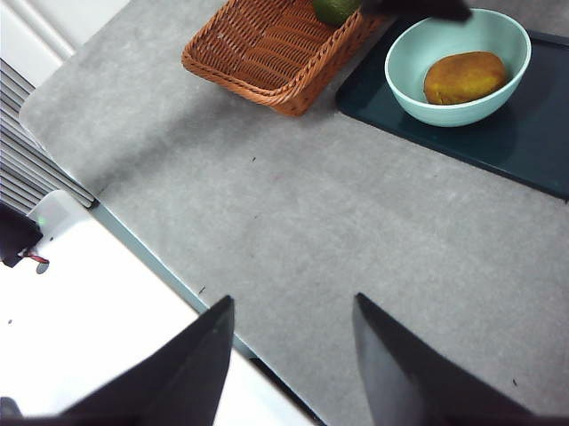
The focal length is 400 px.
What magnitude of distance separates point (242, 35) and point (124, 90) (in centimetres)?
20.9

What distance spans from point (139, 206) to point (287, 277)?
0.725 feet

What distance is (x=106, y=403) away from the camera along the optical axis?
70mm

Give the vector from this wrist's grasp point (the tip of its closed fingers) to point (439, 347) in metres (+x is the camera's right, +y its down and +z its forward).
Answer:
(0.110, 0.073, 0.180)

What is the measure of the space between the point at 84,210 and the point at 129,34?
0.350 metres

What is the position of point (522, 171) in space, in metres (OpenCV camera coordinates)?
(0.195, -0.034, 0.340)

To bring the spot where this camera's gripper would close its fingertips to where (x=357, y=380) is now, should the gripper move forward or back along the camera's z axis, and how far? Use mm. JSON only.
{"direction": "forward", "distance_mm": 188}

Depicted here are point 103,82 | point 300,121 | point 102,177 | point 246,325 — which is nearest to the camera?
point 246,325

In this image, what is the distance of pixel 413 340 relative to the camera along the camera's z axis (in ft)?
0.300

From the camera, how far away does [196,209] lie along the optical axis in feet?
1.473

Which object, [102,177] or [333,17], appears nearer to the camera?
[333,17]

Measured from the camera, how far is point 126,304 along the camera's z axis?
419 millimetres

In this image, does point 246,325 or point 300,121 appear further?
point 300,121

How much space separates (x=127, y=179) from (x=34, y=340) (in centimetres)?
20.9

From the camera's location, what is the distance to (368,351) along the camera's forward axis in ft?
0.334

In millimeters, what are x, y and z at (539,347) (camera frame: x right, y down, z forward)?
(174, 95, 282)

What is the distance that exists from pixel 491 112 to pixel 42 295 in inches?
20.07

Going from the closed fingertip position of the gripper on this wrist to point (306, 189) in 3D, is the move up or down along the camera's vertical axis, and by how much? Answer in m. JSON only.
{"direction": "up", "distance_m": 0.053}

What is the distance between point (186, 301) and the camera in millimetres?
401

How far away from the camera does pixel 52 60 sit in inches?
50.75

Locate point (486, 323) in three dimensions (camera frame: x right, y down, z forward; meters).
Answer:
(0.145, 0.083, 0.300)

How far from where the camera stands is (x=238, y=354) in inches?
14.02

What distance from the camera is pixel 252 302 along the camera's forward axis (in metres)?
0.372

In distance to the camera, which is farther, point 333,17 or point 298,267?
point 333,17

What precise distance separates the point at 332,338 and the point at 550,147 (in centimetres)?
24.6

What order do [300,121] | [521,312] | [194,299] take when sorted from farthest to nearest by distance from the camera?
[300,121] > [194,299] > [521,312]

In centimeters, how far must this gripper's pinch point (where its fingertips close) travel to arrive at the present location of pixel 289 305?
24.2
